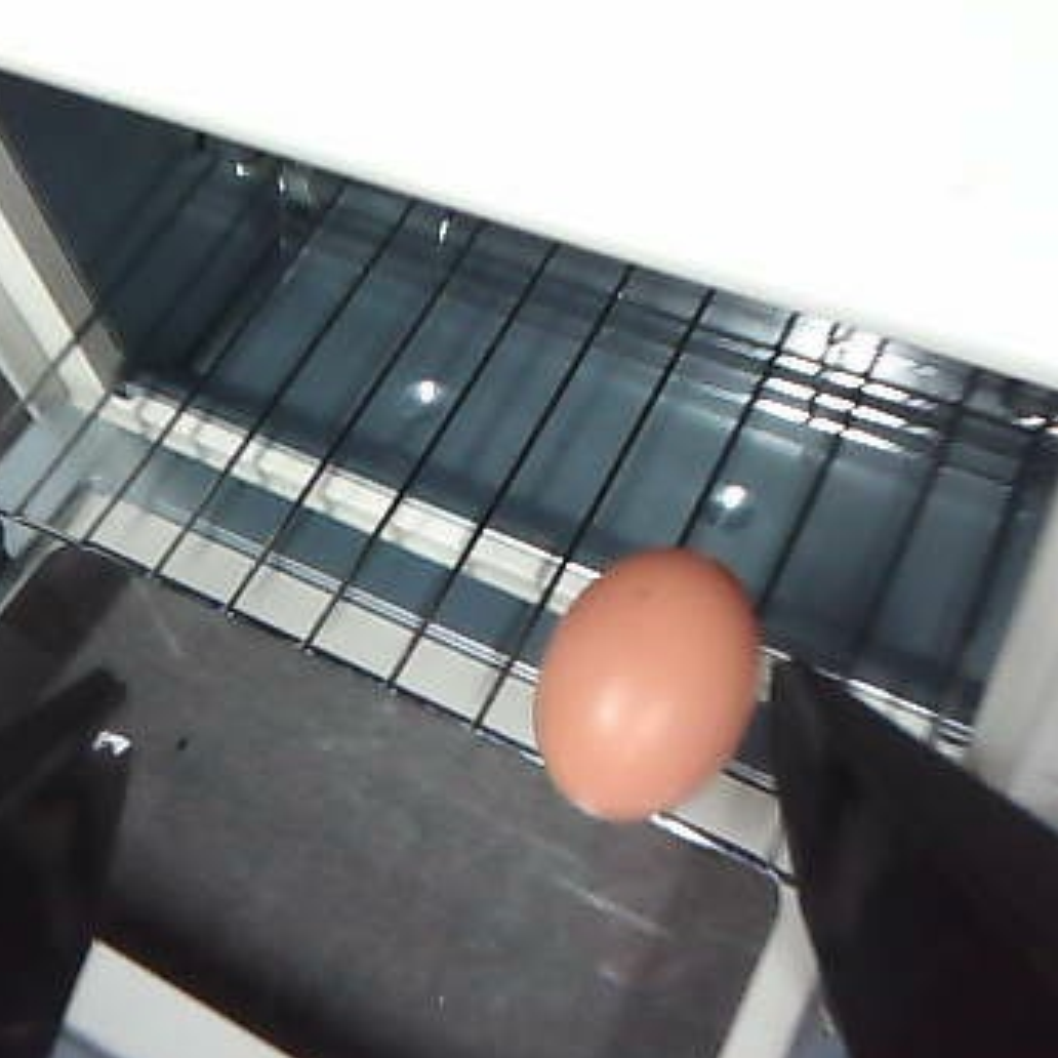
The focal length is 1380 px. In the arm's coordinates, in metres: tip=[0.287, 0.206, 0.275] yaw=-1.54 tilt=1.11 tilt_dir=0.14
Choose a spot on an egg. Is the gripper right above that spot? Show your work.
Egg: at (644, 705)
Going straight down, the gripper lands at: (538, 923)
Gap right in the image ~ 0.011 m
Gap up in the image ~ 0.064 m
Image right, in the arm's axes = (cos(yaw), sin(yaw)) = (cos(-1.54), sin(-1.54)) = (0.031, -1.000)
Image up, in the arm's axes = (-sin(yaw), cos(yaw)) = (1.000, 0.031)
Move = gap right * image right + gap up * image up = 0.011 * (0.031, -1.000) + 0.064 * (1.000, 0.031) = (0.064, -0.009) m
Goal = tip + move = (0.287, 0.206) + (0.064, -0.009) = (0.351, 0.197) m
Length of the move = sqrt(0.064**2 + (-0.009)**2) = 0.065 m
Lined up (within 0.02 m)? 0.065 >= 0.02, so no
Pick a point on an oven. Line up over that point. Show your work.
Oven: at (493, 121)
Going straight down, the gripper lands at: (538, 923)
Gap right in the image ~ -0.002 m
Gap up in the image ~ 0.135 m
Image right, in the arm's axes = (cos(yaw), sin(yaw)) = (cos(-1.54), sin(-1.54)) = (0.031, -1.000)
Image up, in the arm's axes = (-sin(yaw), cos(yaw)) = (1.000, 0.031)
Move = gap right * image right + gap up * image up = -0.002 * (0.031, -1.000) + 0.135 * (1.000, 0.031) = (0.135, 0.006) m
Goal = tip + move = (0.287, 0.206) + (0.135, 0.006) = (0.422, 0.212) m
Length of the move = sqrt(0.135**2 + 0.006**2) = 0.135 m
Already lined up (within 0.02 m)? 0.135 >= 0.02, so no
